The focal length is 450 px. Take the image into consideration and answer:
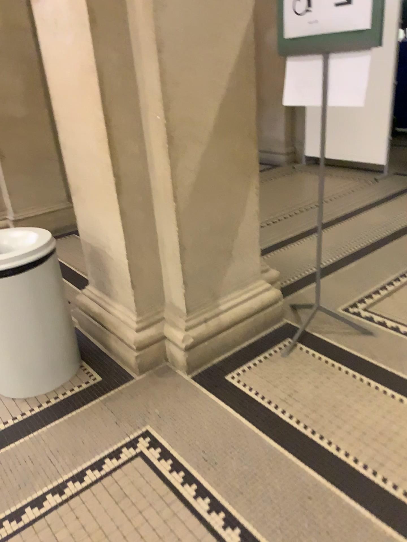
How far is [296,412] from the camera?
77.9 inches

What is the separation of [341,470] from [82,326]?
164cm

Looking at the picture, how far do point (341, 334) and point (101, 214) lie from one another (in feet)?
4.71

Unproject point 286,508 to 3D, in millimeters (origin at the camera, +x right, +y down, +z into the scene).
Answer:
(284, 829, 1565)

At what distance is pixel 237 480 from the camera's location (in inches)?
66.1

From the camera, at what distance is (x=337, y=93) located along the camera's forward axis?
2.01 metres

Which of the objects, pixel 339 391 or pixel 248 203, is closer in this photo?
pixel 339 391

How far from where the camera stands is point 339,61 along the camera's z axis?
1.94 metres

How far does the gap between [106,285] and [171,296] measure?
18.6 inches

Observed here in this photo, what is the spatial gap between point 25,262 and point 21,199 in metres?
2.45

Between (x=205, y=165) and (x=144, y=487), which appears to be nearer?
(x=144, y=487)

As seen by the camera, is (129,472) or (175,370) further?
(175,370)

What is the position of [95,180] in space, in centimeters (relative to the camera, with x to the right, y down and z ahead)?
(-52, -42, 214)

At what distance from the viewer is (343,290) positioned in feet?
9.69

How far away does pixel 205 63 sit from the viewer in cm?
192

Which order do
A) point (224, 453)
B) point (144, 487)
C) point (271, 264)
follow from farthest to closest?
point (271, 264) → point (224, 453) → point (144, 487)

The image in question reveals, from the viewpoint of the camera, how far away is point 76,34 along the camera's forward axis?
6.09 feet

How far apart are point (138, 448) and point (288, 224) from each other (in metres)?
2.80

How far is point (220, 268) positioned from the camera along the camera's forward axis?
232 centimetres

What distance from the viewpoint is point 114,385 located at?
2256 mm

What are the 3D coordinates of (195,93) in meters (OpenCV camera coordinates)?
(-0.04, -0.75, 1.93)

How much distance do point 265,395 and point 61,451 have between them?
0.92 m

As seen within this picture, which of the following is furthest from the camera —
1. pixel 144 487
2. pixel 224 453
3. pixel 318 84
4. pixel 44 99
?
pixel 44 99
